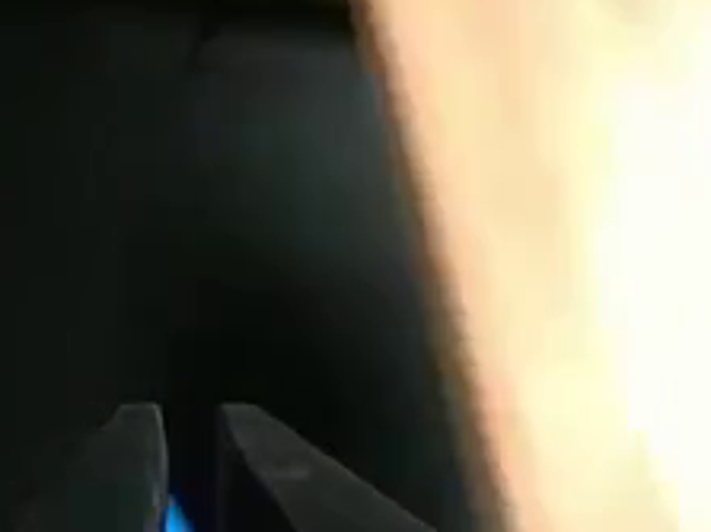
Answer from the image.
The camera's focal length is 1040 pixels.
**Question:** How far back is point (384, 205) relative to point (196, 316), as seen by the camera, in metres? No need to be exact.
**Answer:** 0.07 m

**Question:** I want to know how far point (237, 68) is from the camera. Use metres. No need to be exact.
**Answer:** 0.48 m

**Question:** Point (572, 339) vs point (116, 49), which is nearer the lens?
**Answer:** Point (572, 339)

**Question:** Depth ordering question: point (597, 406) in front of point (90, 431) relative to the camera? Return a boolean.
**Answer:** True

